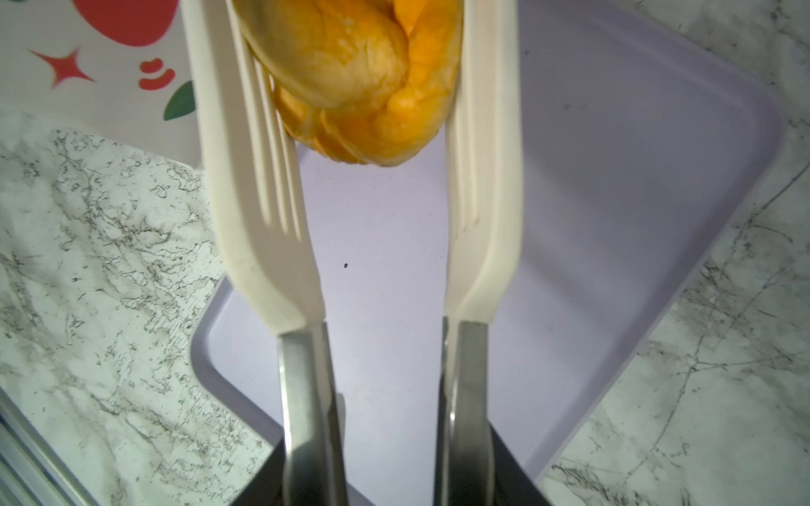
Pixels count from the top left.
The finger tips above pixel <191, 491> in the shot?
Yes.
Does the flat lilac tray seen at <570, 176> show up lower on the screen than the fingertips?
No.
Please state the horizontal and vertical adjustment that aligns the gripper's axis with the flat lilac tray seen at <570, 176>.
To line the gripper up with the flat lilac tray seen at <570, 176> in its own frame, it should move 4.8 in to the right and 1.6 in up.
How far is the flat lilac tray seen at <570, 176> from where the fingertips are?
From the end effector fingertips to the flat lilac tray seen at <570, 176> it is 7.3 in.
